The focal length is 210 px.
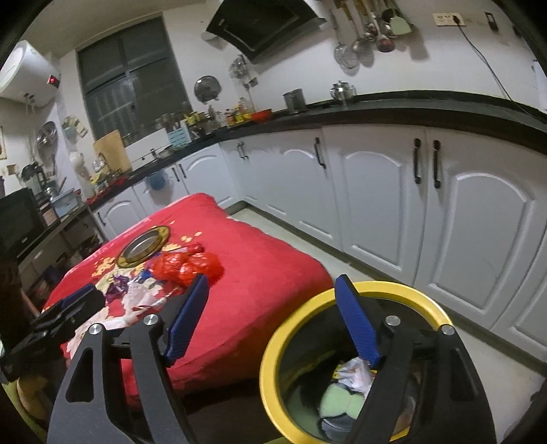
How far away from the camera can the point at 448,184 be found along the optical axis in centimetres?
38.9

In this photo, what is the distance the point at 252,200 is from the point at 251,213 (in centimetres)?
18.4

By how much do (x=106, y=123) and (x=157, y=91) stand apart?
698mm

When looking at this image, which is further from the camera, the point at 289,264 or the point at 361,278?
the point at 361,278

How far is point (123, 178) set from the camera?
1402mm

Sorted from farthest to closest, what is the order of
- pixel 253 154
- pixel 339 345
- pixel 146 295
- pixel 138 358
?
pixel 253 154 → pixel 339 345 → pixel 146 295 → pixel 138 358

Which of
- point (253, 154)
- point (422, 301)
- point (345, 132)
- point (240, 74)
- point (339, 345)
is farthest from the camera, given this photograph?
point (240, 74)

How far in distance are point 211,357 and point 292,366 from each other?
0.140 meters

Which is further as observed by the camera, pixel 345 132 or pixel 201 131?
pixel 201 131

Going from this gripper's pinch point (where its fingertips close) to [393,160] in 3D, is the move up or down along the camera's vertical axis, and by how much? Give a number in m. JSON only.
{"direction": "up", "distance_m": 0.221}

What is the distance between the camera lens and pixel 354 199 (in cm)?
74.3

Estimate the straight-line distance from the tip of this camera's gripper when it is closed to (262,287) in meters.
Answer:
0.183

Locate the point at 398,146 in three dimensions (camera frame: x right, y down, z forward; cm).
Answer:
(35.0, -21.6, 47.5)

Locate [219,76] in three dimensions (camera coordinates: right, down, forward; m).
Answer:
(-0.601, -1.689, 1.904)

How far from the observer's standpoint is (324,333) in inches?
13.06

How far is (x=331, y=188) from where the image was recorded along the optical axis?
2.719 ft

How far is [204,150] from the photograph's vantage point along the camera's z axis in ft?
5.403

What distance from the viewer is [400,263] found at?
676 mm

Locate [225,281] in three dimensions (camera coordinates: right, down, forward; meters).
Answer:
(-0.077, 0.094, 0.333)

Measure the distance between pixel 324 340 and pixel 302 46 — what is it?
1613 mm

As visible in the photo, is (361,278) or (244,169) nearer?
(361,278)

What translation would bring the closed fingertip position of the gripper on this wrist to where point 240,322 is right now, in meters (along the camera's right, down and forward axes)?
(-0.045, 0.098, 0.134)

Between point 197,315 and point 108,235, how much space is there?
1.865 metres

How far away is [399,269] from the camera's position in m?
0.692

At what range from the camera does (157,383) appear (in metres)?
0.045

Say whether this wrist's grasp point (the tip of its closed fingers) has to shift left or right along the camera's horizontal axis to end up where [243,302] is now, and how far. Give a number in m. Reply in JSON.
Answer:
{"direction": "left", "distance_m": 0.041}

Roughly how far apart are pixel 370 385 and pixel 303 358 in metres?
0.160
